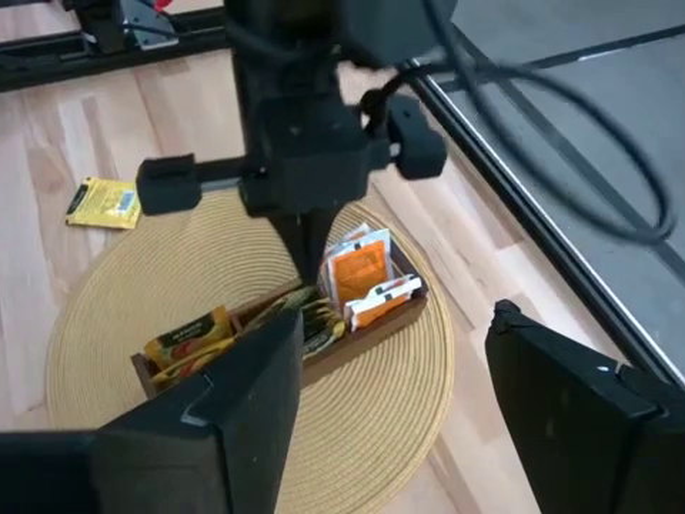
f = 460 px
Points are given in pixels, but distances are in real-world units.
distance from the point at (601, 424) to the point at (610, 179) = 2.064 m.
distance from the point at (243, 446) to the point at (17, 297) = 0.483 m.
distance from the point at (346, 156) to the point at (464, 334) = 0.297 m.
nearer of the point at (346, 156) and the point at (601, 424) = The point at (601, 424).
